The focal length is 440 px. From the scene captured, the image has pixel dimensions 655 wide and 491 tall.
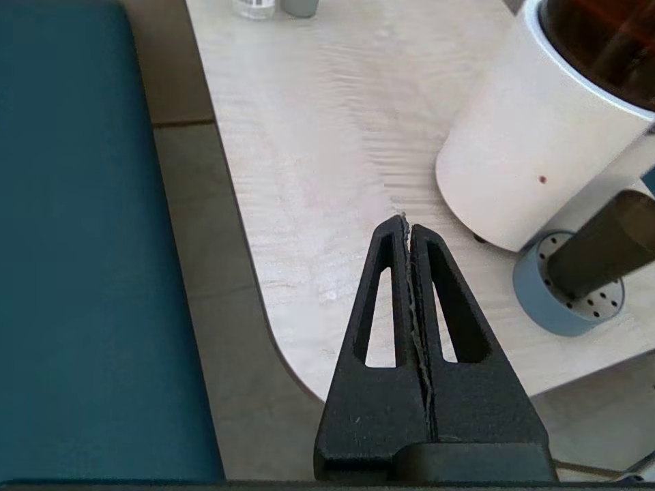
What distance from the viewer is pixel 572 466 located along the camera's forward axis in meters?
1.109

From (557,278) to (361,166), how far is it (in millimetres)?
281

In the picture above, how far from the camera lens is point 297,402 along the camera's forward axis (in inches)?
47.71

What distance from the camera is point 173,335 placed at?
741mm

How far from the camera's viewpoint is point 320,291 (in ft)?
1.571

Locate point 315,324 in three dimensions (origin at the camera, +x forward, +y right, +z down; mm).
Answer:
(457, -12, 80)

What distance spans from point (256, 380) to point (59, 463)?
0.637 metres

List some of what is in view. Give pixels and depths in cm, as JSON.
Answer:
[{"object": "black-brown cup", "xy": [611, 245], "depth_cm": 41.0}]

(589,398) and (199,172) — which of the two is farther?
(199,172)

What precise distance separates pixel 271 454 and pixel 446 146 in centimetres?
92.2

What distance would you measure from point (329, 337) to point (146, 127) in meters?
0.737

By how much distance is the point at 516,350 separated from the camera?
0.488 m

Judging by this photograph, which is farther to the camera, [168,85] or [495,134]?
[168,85]

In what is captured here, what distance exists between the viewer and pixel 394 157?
24.12 inches

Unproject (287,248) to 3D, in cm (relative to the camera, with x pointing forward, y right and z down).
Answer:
(50.1, -4.4, 0.3)

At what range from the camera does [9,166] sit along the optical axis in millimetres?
843

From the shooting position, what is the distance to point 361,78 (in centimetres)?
69.5

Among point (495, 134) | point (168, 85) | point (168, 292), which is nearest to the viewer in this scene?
point (495, 134)
